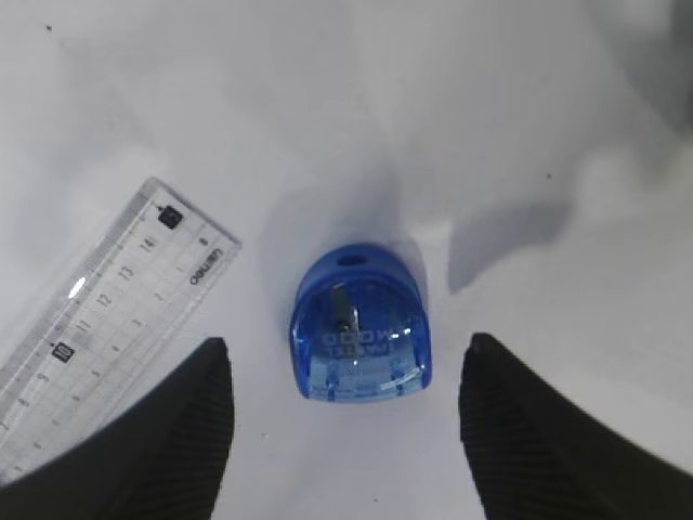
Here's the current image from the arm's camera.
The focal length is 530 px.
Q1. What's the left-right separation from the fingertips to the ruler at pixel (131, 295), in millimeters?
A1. 59 millimeters left.

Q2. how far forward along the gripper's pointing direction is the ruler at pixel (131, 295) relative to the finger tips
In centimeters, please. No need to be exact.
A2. Roughly 3 centimeters.

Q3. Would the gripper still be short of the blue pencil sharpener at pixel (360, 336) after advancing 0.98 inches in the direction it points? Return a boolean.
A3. False

